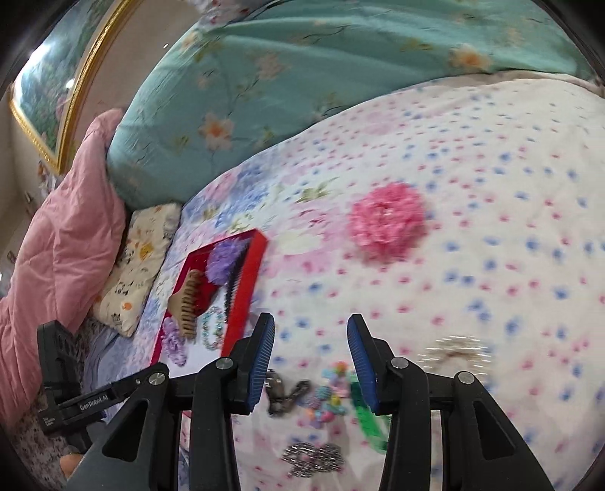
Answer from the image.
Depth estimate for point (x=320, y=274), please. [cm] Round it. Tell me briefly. Looking through the camera, point (x=320, y=274) is about 27 cm away.
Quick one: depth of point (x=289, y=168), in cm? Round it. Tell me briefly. The depth of point (x=289, y=168) is 43 cm.
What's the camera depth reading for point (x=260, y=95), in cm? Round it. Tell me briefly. In camera coordinates, point (x=260, y=95) has a depth of 38 cm.
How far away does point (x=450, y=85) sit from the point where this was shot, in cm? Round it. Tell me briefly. The z-distance from the camera to point (x=450, y=85) is 28 cm.
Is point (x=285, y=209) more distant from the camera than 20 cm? yes
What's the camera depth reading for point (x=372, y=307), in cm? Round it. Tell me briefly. Point (x=372, y=307) has a depth from the camera of 21 cm.
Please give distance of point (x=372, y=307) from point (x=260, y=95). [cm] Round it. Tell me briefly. The distance from point (x=372, y=307) to point (x=260, y=95) is 44 cm.
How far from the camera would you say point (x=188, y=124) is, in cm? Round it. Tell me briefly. The distance between the lens and point (x=188, y=124) is 43 cm.
